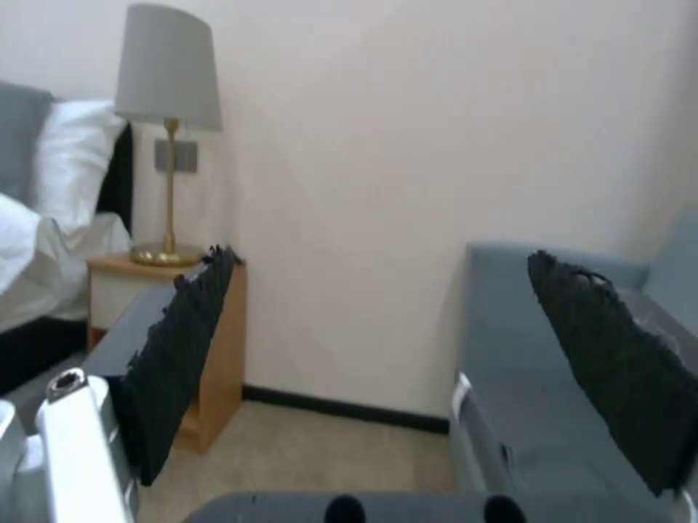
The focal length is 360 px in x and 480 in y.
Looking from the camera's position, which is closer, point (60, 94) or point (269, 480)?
point (269, 480)

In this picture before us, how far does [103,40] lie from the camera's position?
1363mm

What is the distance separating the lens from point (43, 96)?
1.221 m

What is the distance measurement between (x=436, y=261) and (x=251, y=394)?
2.728 feet

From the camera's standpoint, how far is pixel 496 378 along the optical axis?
3.308ft

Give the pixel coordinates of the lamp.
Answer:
(166, 132)

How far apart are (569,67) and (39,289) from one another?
1.667m

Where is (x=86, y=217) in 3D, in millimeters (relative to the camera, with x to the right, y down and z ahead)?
(-877, -111, 1170)

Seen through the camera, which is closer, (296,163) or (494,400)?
(494,400)

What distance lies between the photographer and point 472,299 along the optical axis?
116.5 cm

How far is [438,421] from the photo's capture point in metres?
1.352

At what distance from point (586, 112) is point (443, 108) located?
1.553 ft

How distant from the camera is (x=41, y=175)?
1.120m

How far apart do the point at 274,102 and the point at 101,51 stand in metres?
0.706

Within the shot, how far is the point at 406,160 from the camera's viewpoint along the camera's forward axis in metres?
1.288

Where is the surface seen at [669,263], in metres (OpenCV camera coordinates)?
(0.862, 0.003, 0.946)

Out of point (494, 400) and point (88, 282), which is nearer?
point (494, 400)

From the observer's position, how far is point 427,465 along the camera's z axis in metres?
1.191
